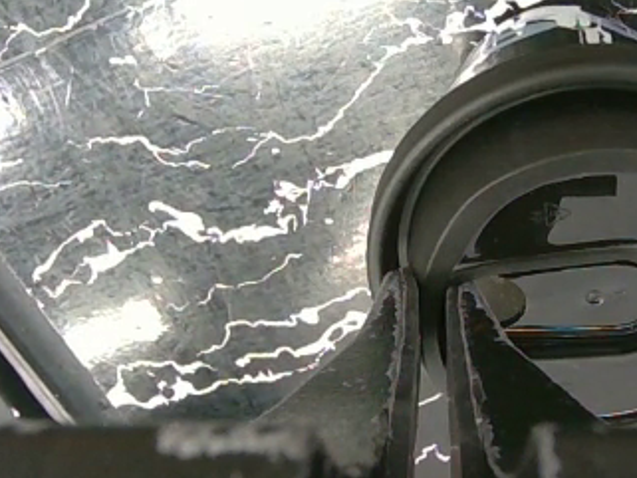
Give the depth of the black coffee lid at (614, 240) relative to the camera. Round it.

5 inches

Give me the range from the camera to point (282, 254). Round it.

12 inches

Work out which of point (260, 258) and point (211, 32) is closer to the camera.

Point (211, 32)

Is point (596, 336) farther from the camera than point (191, 268), or is it the other way around?

Point (191, 268)

